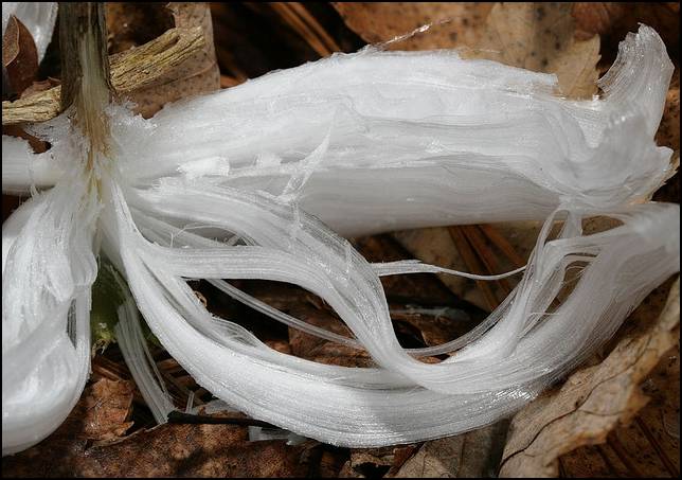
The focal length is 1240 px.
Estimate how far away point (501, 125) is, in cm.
18.3
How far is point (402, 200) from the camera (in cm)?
19.6
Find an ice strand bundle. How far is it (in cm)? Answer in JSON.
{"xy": [364, 313], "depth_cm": 17.9}
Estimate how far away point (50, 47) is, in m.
0.224
